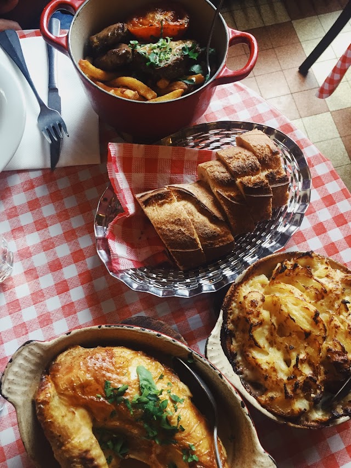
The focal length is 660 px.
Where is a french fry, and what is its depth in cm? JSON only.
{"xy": [134, 86], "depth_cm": 74.5}
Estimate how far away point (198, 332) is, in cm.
76.3
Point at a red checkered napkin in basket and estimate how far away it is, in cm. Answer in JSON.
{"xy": [137, 180], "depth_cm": 78.3}
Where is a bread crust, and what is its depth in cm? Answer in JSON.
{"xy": [173, 226], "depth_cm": 73.0}
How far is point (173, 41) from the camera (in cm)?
76.8
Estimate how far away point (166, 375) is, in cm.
67.2
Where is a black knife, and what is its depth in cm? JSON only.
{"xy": [54, 90], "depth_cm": 82.8}
